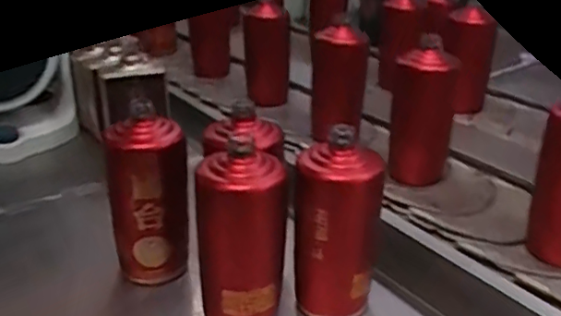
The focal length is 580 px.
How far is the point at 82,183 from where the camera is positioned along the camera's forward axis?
2.670 feet

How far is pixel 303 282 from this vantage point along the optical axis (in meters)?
0.57

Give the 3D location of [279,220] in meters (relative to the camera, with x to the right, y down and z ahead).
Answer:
(-0.001, 0.059, 0.549)

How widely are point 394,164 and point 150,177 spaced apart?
34.7cm

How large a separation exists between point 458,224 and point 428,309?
0.16 meters

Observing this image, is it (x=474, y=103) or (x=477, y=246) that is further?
(x=474, y=103)

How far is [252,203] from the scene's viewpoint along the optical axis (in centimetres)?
52.5

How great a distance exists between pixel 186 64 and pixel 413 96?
516 millimetres

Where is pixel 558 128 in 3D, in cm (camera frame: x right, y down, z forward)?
(28.3, -3.0, 59.4)

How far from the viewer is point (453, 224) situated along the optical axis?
0.71 metres

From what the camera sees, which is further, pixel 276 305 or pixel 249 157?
pixel 276 305

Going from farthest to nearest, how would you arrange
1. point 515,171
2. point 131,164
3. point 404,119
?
point 515,171 → point 404,119 → point 131,164

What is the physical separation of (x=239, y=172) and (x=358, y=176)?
0.11m

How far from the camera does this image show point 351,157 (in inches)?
21.33

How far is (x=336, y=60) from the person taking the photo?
0.89 meters

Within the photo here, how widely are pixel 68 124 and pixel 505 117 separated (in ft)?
2.51

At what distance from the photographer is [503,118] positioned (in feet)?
3.35

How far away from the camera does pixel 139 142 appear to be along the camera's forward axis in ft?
1.94

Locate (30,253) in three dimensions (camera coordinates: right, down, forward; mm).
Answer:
(-313, 120, 731)

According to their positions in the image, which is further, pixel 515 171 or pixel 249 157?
pixel 515 171

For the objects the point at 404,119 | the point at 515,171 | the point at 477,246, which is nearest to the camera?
the point at 477,246

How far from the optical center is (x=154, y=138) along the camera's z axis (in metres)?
0.61

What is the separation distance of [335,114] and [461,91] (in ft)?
0.87
